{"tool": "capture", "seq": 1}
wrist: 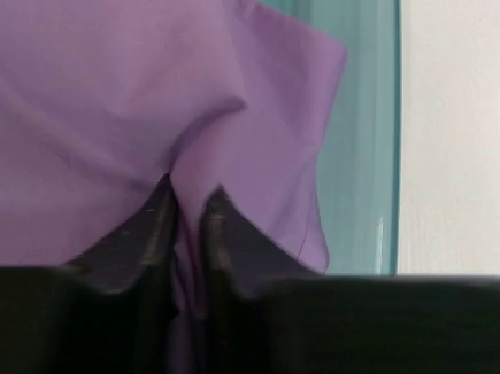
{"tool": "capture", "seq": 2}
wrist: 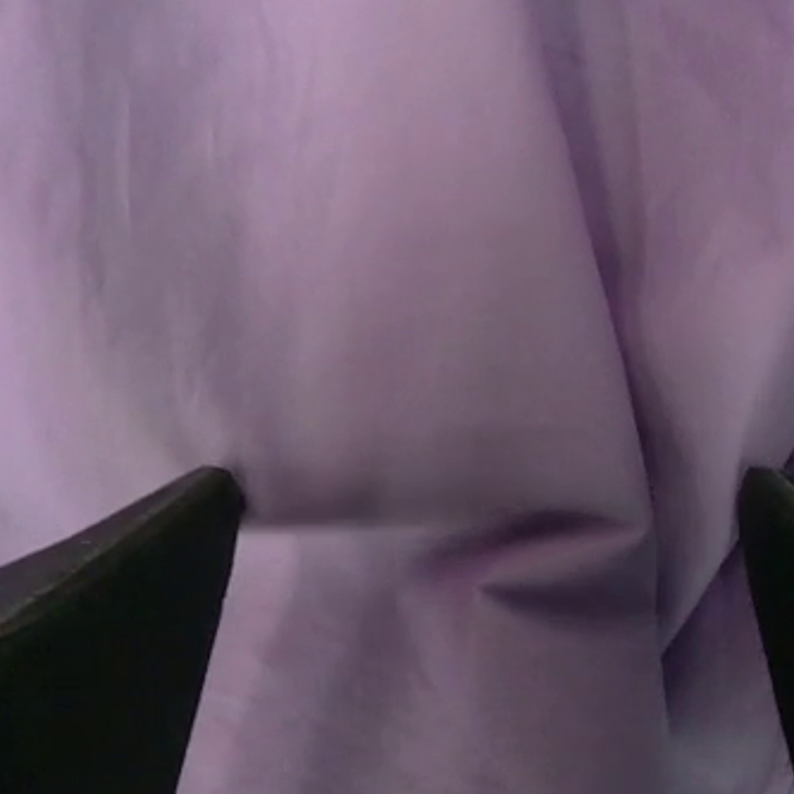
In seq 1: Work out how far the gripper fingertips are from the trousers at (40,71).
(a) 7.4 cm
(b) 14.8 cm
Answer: a
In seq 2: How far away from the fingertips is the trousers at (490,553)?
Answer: 1.1 cm
